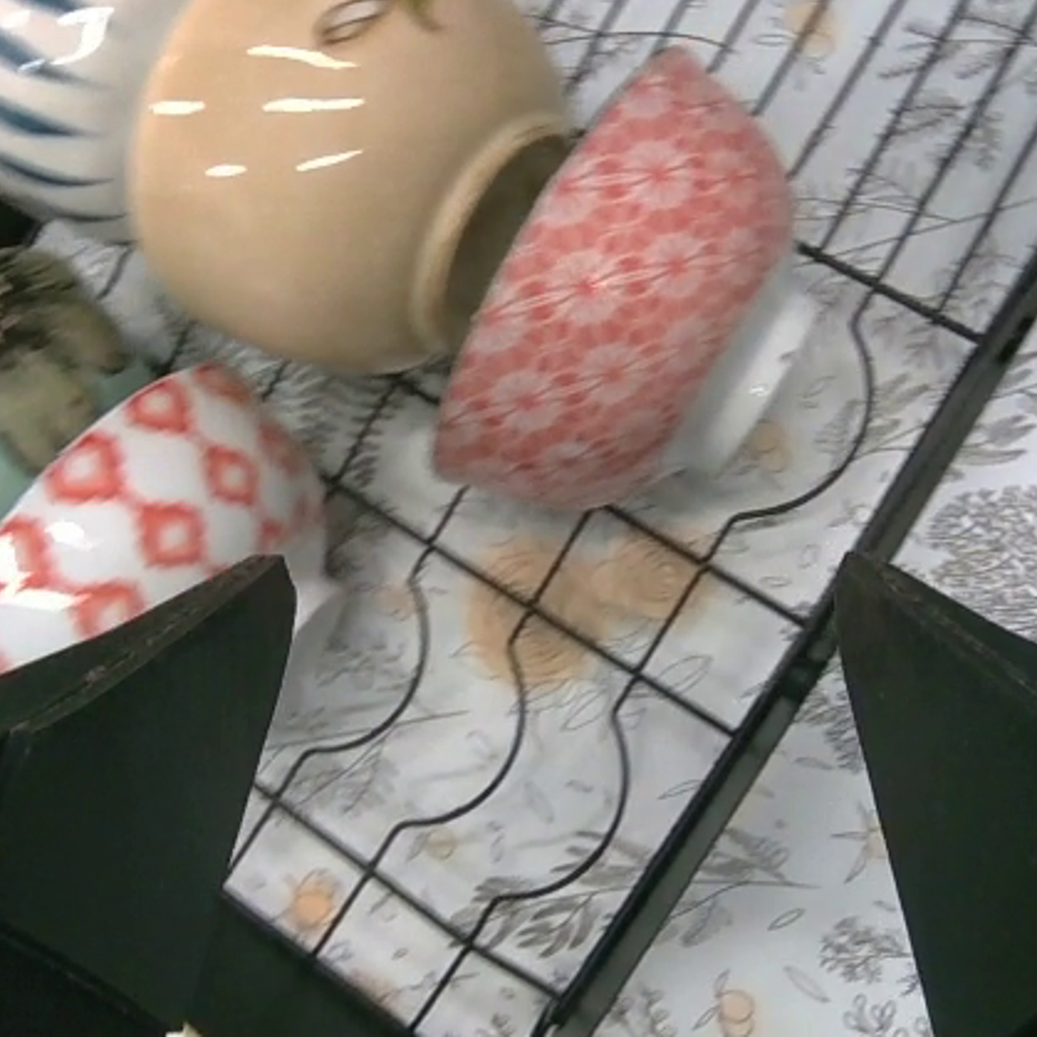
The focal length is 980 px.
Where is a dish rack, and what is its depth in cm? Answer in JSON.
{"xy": [961, 33], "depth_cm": 28.5}
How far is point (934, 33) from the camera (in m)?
0.29
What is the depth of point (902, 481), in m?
0.25
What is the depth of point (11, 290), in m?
0.24
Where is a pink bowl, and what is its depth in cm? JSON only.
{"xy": [637, 268], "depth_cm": 18.4}
